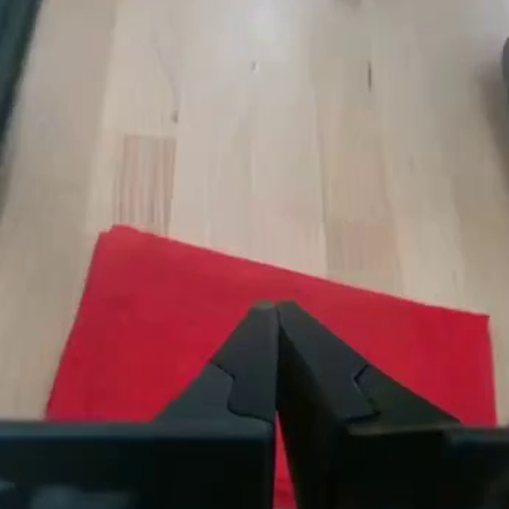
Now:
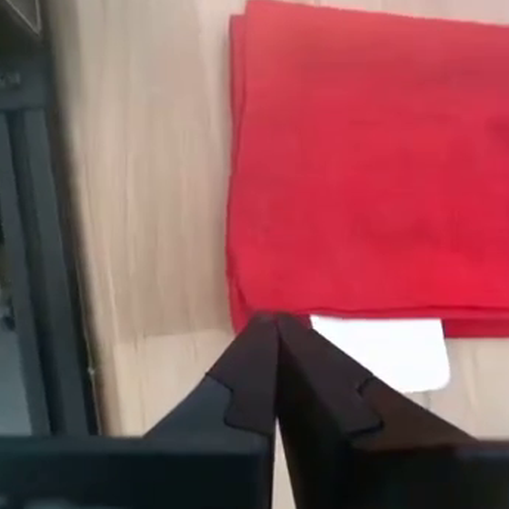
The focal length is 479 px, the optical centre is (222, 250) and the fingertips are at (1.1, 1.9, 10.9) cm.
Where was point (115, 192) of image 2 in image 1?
out of view
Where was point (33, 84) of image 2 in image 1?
out of view
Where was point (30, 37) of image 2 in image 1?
out of view
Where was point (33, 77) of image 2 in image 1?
out of view
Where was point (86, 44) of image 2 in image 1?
[1, 232]
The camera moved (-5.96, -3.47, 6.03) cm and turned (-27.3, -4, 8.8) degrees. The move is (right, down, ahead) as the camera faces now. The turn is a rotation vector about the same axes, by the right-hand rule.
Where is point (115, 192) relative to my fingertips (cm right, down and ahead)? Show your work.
Same point in image 1: out of view, so can't triangulate
Depth ~ 17.0 cm
Right of the camera = (x - centre x) * depth / focal length = (115 - 222) * 17.0 / 479 = -3.8 cm
Down from the camera = (y - centre y) * depth / focal length = (192 - 250) * 17.0 / 479 = -2.1 cm
From the fingertips = (right, down, depth) - fingertips = (-3.8, -2.1, 17.0) - (1.1, 1.9, 10.9) = (-4.9, -4.0, 6.1) cm
Is that point where the fingertips would close? no
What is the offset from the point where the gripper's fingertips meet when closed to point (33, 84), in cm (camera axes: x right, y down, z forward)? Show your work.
Same point in image 1: out of view, so can't triangulate
Depth ~ 15.7 cm
Right of the camera = (x - centre x) * depth / focal length = (33 - 222) * 15.7 / 479 = -6.2 cm
Down from the camera = (y - centre y) * depth / focal length = (84 - 250) * 15.7 / 479 = -5.4 cm
From the fingertips = (right, down, depth) - fingertips = (-6.2, -5.4, 15.7) - (1.1, 1.9, 10.9) = (-7.3, -7.3, 4.8) cm
Is that point where the fingertips would close? no
